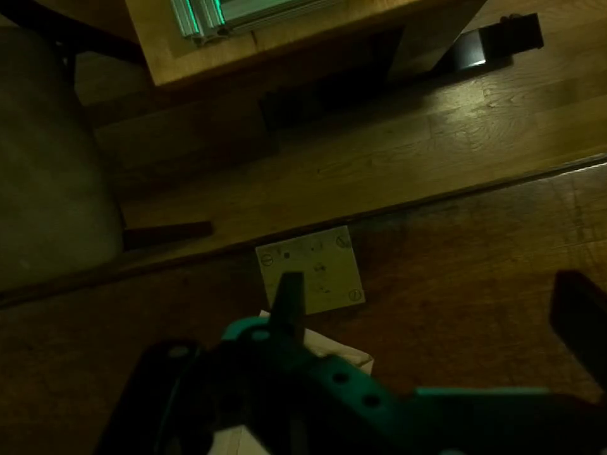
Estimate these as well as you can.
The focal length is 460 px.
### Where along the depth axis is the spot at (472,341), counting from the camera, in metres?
around 0.369 m

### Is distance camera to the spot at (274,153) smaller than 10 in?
no

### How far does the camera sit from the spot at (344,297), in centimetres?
around 37.7 cm

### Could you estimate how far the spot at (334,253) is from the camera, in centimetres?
around 37.2 cm

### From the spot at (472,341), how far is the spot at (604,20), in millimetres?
around 641 mm

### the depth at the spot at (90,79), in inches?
around 32.8 in

